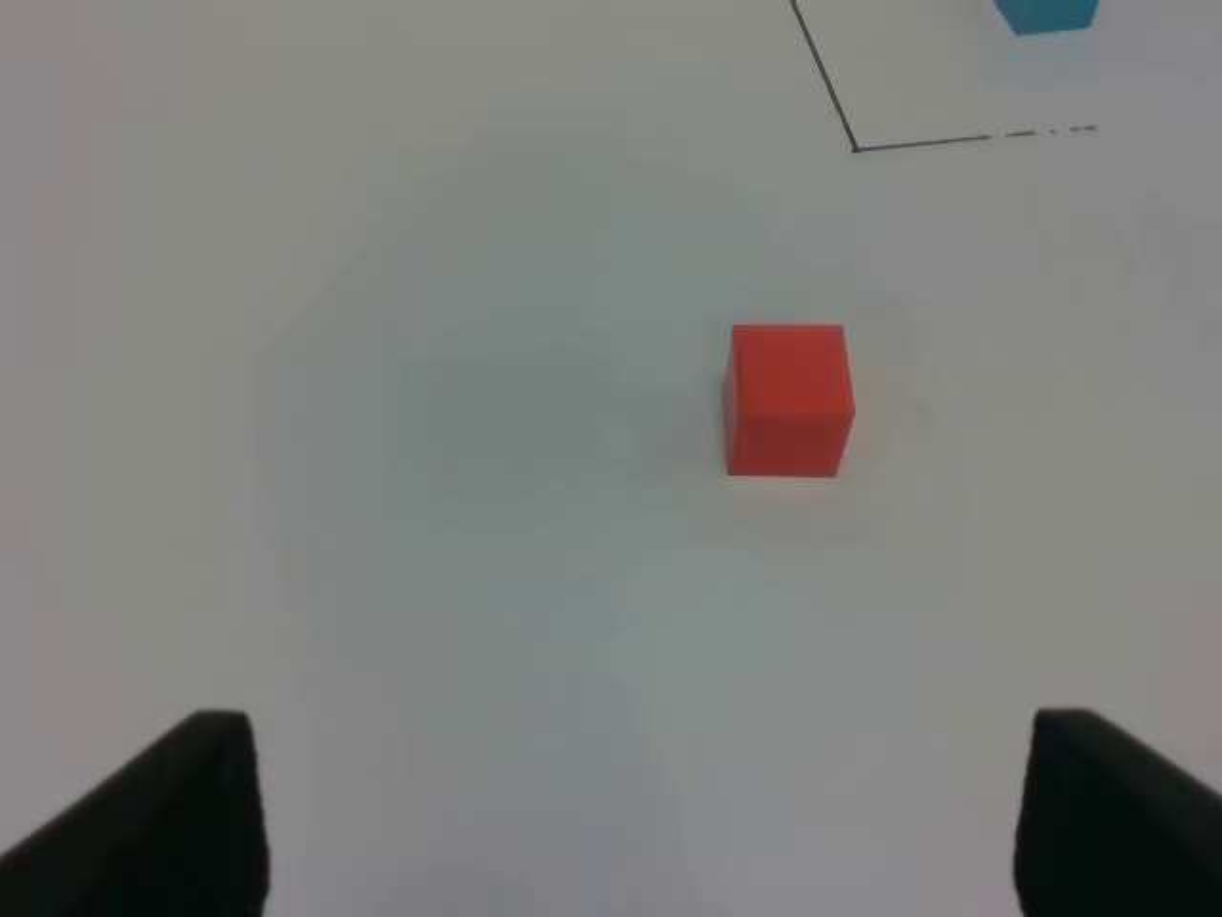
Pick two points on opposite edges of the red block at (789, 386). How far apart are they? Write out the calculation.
Actual size: about 5.3 cm
Edge pixels: (789, 325), (789, 474)
Size in the image = 474 - 325 = 149 px
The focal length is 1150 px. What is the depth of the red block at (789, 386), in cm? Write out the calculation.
Distance from the camera = focal length * actual size / size in the image = 1150 * 5.3 / 149 = 40.9 cm
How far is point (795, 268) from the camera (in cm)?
48.6
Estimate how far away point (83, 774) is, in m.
0.35
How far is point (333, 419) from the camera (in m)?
0.43
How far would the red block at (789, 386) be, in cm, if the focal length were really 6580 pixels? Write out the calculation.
Distance from the camera = focal length * actual size / size in the image = 6580 * 5.3 / 149 = 234.1 cm
